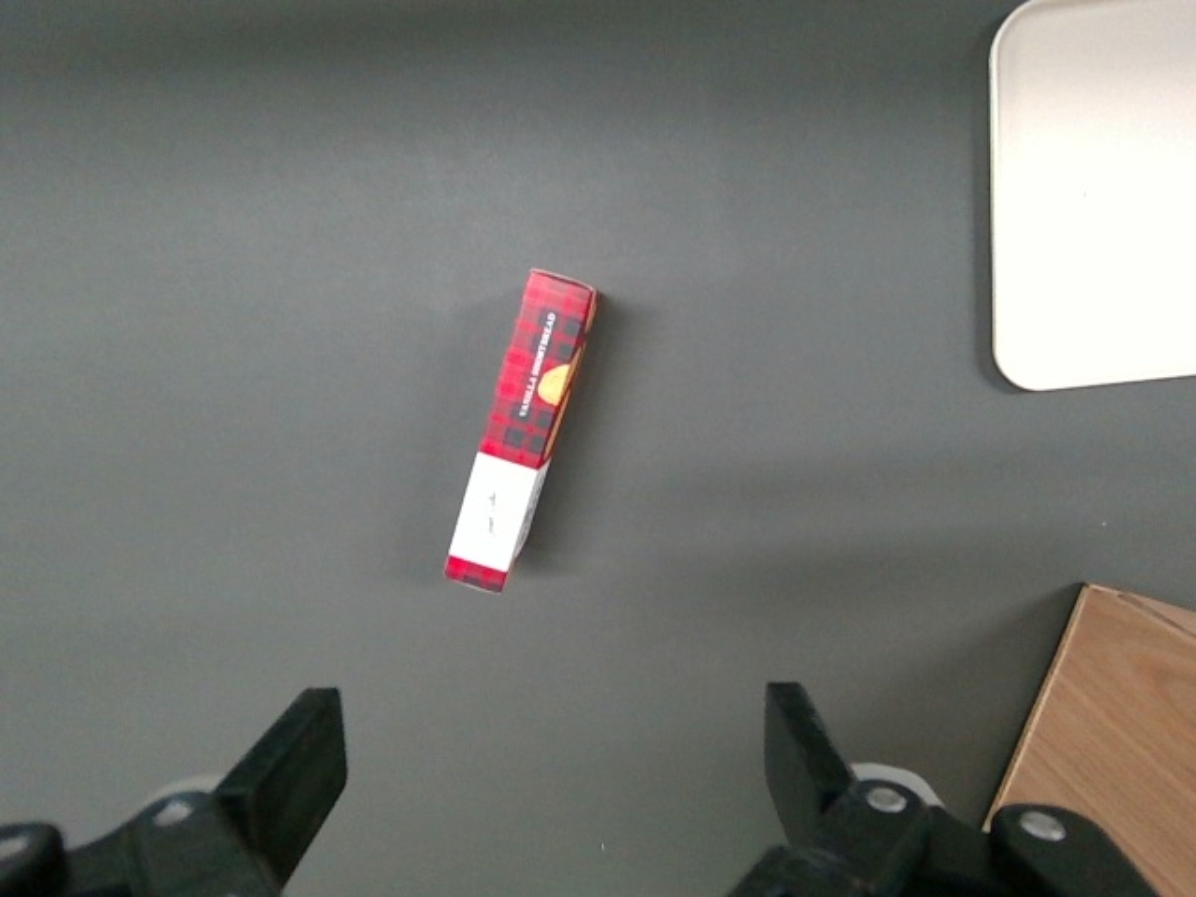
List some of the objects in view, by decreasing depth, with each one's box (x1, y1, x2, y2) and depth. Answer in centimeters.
white plastic tray: [990, 0, 1196, 391], 49.7 cm
wooden block: [992, 585, 1196, 897], 48.9 cm
red plaid box: [445, 271, 598, 592], 47.2 cm

